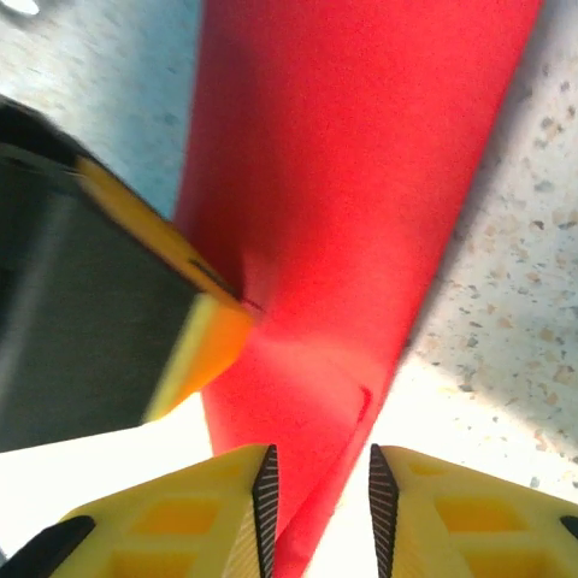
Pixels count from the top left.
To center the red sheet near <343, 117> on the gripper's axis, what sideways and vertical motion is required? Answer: right by 0.5 centimeters, up by 5.9 centimeters
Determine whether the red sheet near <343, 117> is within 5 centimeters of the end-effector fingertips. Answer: no
